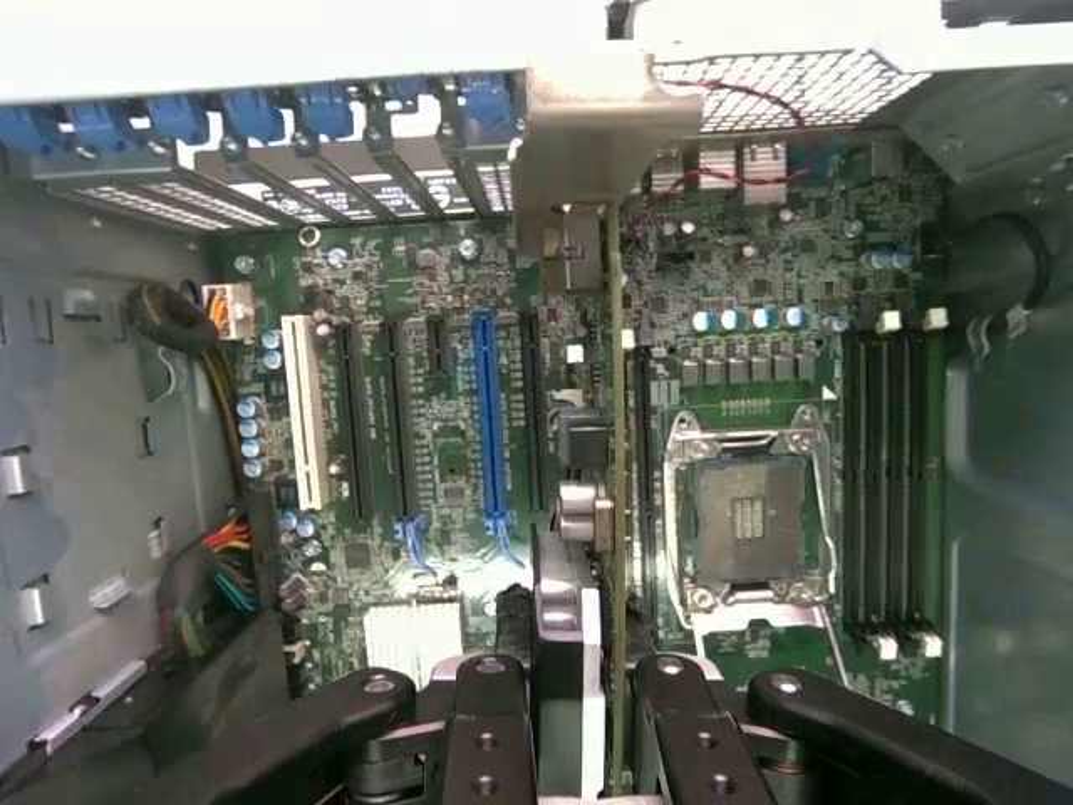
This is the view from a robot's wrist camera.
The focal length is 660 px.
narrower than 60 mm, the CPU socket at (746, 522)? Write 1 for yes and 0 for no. 0
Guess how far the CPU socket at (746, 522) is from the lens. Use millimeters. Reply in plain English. The depth of the CPU socket at (746, 522) is 303 mm.
